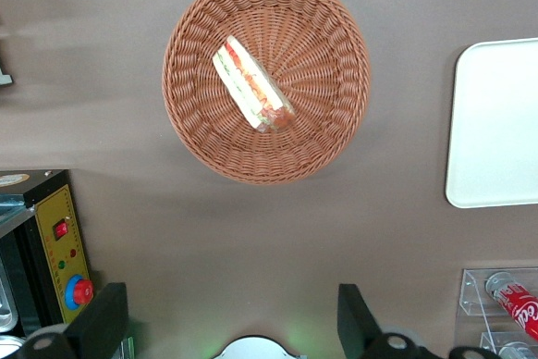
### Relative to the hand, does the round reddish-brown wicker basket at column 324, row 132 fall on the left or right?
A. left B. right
B

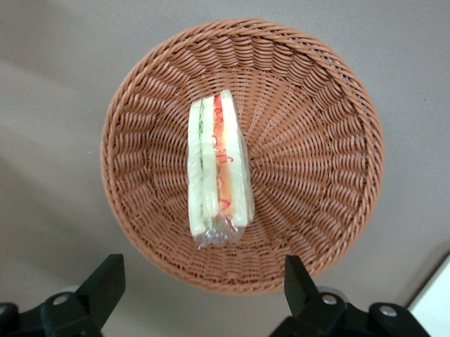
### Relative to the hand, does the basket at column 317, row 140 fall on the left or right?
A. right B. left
A

